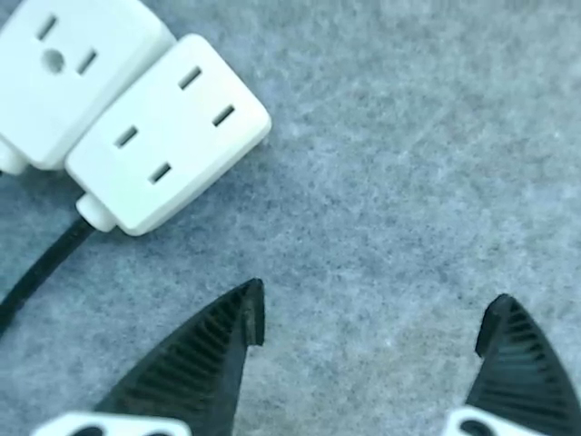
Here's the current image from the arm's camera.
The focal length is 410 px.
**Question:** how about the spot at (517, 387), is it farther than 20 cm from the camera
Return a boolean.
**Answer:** false

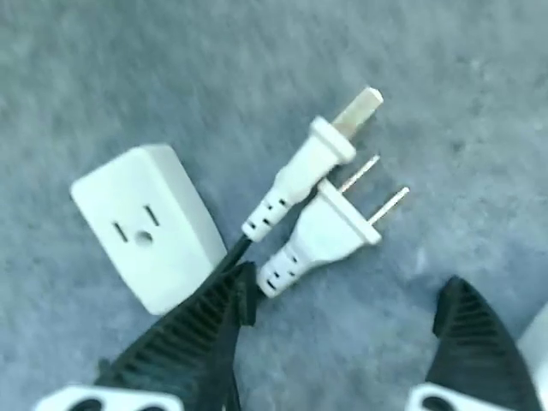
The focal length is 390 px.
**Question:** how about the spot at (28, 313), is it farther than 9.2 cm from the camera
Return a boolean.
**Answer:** true

